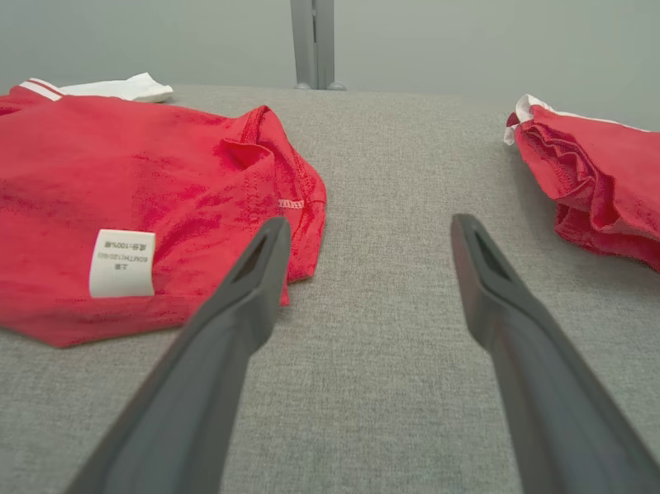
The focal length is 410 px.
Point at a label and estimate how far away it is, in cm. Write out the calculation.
Position in the image: (122, 253)
Edge pixels: (120, 296), (123, 230)
Size in the image = √((123 - 120)² + (296 - 230)²) = 66 px
True size ≈ 2.9 cm
Distance = focal length · true size / size in the image = 410 · 2.9 / 66 = 18.0 cm
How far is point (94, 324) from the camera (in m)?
0.181
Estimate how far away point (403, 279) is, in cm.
22.0
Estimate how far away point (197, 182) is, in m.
0.240
